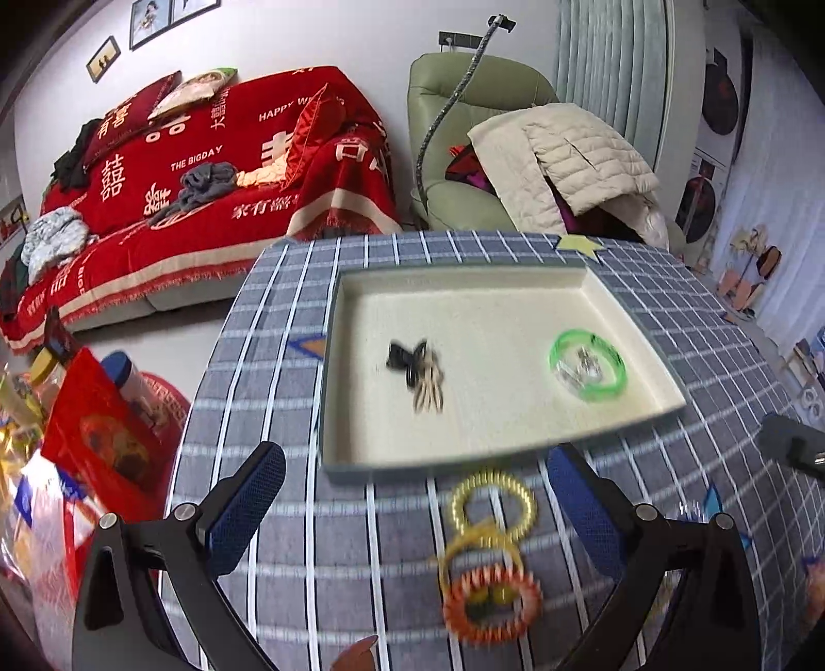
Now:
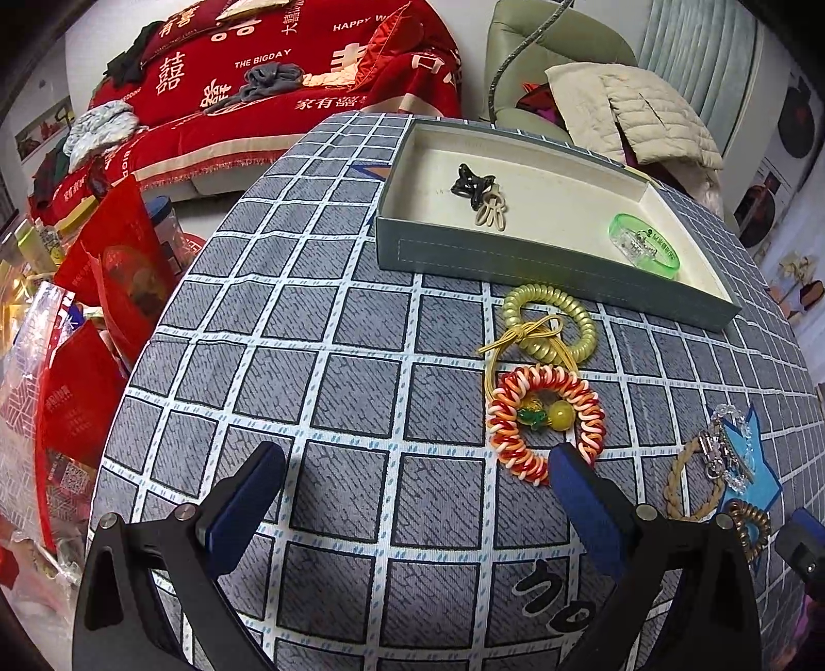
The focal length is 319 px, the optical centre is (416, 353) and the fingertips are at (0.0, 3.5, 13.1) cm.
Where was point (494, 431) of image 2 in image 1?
[450, 622]
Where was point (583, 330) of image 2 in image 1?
[524, 505]
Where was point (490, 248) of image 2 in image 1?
[426, 468]
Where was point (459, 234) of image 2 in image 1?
[395, 467]
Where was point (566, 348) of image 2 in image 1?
[508, 534]
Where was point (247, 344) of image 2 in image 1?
[248, 571]
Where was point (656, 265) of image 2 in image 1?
[599, 395]
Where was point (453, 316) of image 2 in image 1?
[406, 528]
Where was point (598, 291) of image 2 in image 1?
[537, 459]
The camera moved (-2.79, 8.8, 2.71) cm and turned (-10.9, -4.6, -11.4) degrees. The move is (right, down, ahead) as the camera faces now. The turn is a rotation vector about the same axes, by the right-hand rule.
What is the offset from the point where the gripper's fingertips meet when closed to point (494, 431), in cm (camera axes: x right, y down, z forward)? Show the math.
Match in image 1: (450, 622)
Lens distortion: too large to triangulate
Depth by eye ≈ 11.7 cm
Right of the camera ≈ 3.0 cm
Down from the camera ≈ 3.0 cm
From the fingertips = (right, down, depth) - fingertips = (3.0, 3.0, 11.7) - (0.0, 3.5, 13.1) = (3.0, -0.5, -1.4) cm
Between the fingers? maybe
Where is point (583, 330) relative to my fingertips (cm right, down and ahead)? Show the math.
Match in image 1: (524, 505)
Lens distortion: too large to triangulate
Depth by eye ≈ 16.0 cm
Right of the camera ≈ 9.3 cm
Down from the camera ≈ -1.3 cm
From the fingertips = (right, down, depth) - fingertips = (9.3, -1.3, 16.0) - (0.0, 3.5, 13.1) = (9.3, -4.8, 2.9) cm
Between the fingers? no
